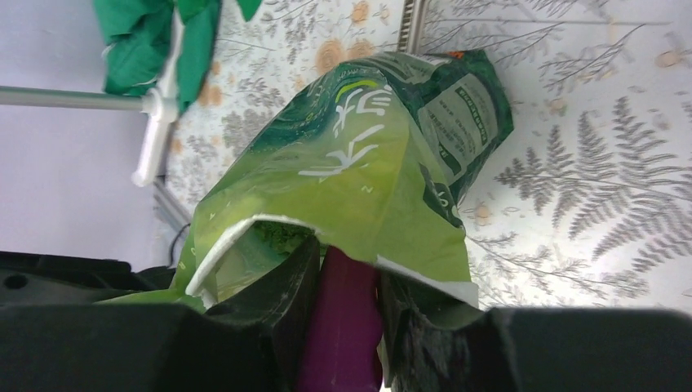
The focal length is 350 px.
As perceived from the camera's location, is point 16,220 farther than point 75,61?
Yes

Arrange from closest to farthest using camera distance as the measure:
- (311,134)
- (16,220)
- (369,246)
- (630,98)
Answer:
(369,246) → (311,134) → (630,98) → (16,220)

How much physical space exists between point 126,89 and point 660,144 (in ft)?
2.113

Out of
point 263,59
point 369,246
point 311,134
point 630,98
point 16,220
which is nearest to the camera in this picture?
point 369,246

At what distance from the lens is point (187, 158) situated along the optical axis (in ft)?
2.022

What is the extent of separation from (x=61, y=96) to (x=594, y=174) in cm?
61.7

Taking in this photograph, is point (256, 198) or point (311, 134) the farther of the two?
point (311, 134)

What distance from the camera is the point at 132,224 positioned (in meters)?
0.756

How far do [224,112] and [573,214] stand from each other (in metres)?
0.452

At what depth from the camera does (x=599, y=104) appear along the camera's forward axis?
21.5 centimetres

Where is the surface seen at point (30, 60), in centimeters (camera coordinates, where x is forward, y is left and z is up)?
(51.6, 47.1, 20.6)

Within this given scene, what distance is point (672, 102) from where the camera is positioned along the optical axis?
193 mm

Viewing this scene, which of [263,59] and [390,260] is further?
[263,59]

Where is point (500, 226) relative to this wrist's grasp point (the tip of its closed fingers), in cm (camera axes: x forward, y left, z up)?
(11.7, -11.5, -0.2)

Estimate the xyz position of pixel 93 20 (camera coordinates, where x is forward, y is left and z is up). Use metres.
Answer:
(0.542, 0.398, 0.280)

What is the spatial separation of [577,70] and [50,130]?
72.6 cm

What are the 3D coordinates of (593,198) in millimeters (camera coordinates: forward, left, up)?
(224, -157, 1)

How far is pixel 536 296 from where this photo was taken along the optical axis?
256 millimetres

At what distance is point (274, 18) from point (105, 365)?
0.442 m

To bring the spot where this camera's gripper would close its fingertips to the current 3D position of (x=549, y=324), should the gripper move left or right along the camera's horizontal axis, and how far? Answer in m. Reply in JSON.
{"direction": "right", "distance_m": 0.020}

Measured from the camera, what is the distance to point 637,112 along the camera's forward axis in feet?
0.667

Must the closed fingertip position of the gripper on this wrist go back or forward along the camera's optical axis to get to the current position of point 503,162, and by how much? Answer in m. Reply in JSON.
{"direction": "forward", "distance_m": 0.109}

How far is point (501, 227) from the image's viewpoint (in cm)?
26.6

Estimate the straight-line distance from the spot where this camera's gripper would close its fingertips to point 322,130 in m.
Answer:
0.051

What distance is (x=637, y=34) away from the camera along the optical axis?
19.9 centimetres

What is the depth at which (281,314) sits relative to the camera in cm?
6.8

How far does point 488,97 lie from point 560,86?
2.25 inches
